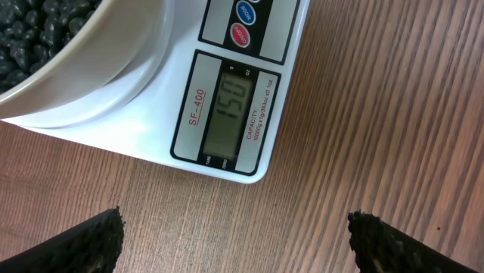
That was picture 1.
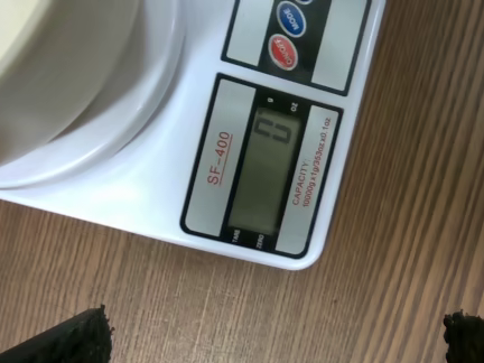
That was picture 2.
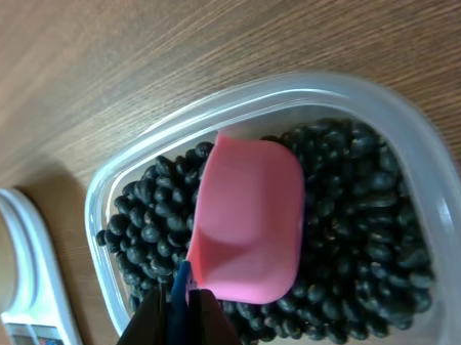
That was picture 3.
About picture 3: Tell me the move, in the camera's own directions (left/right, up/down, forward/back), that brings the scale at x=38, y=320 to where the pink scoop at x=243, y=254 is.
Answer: right 0.180 metres / up 0.125 metres / back 0.239 metres
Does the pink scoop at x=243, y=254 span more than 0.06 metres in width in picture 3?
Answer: no
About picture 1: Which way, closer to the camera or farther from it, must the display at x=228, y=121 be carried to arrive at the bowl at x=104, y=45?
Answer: closer
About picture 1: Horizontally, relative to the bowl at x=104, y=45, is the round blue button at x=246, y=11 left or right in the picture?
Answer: right
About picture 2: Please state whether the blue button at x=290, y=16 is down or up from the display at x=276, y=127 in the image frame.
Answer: up
